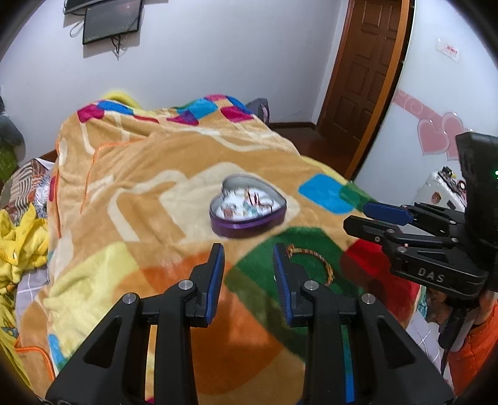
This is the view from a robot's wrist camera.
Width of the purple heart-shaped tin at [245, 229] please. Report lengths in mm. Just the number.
99
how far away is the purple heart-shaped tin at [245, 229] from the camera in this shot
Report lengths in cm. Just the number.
23.3
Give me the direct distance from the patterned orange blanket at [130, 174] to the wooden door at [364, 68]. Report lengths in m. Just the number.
2.049
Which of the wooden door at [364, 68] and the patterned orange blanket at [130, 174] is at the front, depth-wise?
patterned orange blanket
